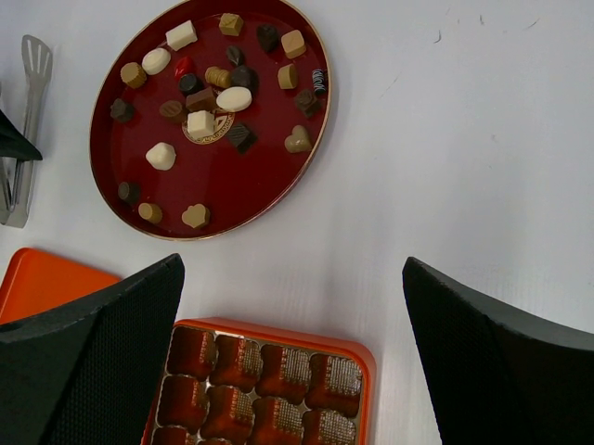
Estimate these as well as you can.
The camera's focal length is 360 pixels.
The camera is separated from the dark red round plate at 238,185 by 15 inches.
The distance from the fingertips to the tray at 242,384 is 8 inches.
From the hand's current position, the dark red round plate at 238,185 is to the left.
